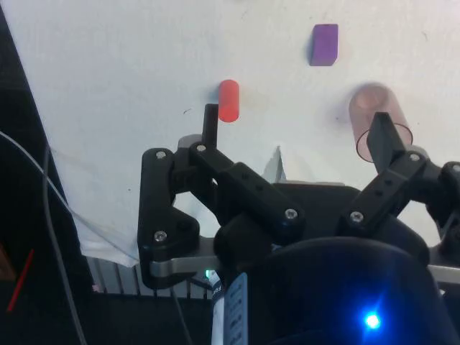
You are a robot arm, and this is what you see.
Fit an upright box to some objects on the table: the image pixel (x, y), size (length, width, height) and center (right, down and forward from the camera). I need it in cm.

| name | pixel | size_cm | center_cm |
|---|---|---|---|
| purple block | [325, 37] | [4.7, 3.0, 2.9] | [11.7, -15.6, 55.2] |
| red cylinder | [228, 90] | [2.6, 2.4, 6.3] | [0.0, -9.9, 59.4] |

